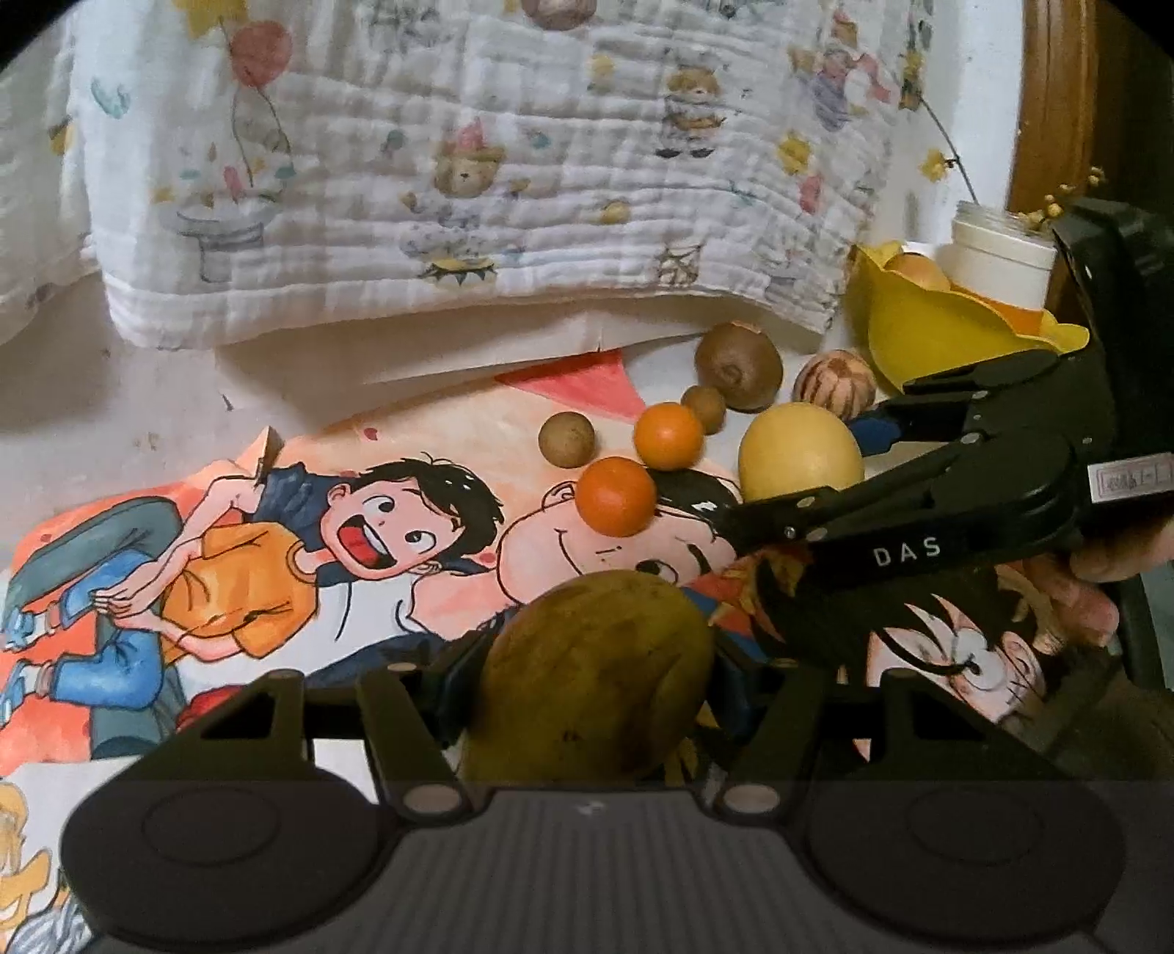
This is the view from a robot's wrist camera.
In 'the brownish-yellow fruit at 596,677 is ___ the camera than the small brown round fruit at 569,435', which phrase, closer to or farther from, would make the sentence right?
closer to
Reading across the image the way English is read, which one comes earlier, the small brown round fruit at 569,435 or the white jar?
the small brown round fruit
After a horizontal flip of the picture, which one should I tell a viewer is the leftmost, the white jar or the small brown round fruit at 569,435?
the white jar
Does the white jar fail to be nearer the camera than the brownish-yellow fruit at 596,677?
yes
